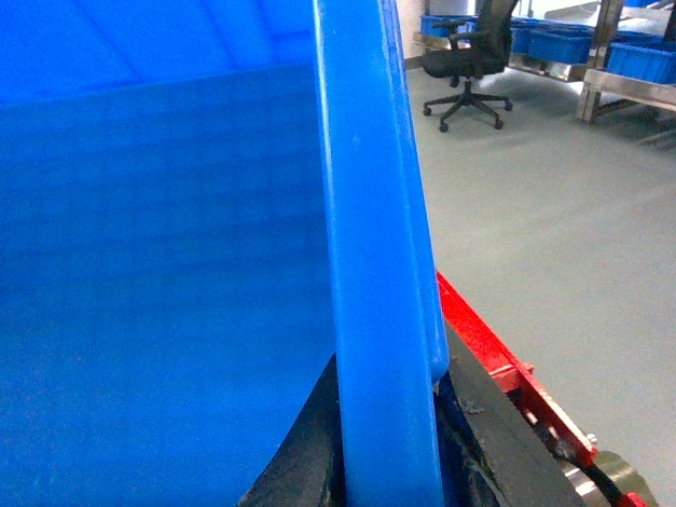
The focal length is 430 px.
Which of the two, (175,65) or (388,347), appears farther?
(175,65)

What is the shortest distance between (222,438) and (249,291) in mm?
76

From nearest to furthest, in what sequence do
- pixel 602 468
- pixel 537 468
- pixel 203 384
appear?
pixel 537 468 → pixel 203 384 → pixel 602 468

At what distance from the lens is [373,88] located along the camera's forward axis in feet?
0.27

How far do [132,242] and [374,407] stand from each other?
23.1cm

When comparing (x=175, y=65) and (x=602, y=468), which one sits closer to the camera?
(x=175, y=65)

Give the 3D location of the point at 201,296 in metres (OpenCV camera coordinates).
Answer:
(-0.076, 0.024, 0.241)

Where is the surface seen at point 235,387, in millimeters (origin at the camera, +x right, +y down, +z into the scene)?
(-53, 70, 224)

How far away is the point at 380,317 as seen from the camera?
0.07 metres

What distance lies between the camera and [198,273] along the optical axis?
244mm

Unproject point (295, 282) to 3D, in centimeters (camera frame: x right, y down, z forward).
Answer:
(-2.3, 1.6, 23.9)

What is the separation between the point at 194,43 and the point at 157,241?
111 mm

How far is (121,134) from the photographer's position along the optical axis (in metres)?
0.27

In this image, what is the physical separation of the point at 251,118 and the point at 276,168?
0.04 m

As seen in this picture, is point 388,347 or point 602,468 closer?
point 388,347

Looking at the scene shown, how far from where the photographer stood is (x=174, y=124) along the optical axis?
26.7cm

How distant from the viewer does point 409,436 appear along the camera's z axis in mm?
64

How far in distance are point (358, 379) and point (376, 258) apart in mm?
20

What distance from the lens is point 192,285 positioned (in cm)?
24.3

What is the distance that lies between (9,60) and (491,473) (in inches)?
11.97

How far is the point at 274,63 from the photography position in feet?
0.83

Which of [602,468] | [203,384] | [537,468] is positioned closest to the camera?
[537,468]

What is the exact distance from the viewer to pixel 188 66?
0.830 feet
